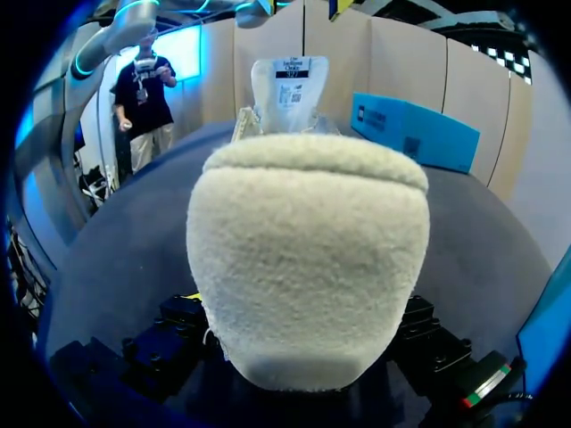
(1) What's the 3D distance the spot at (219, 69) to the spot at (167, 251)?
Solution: About 81.2 inches.
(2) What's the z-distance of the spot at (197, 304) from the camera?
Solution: About 2.6 inches.
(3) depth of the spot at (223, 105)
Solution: About 63.0 inches.
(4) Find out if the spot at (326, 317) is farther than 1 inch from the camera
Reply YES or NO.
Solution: YES.
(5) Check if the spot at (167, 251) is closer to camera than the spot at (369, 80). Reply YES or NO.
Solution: YES.
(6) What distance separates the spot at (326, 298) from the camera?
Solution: About 1.8 inches.
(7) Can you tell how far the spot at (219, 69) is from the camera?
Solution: About 52.6 inches.
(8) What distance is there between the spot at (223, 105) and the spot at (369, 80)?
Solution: About 59.1 inches.
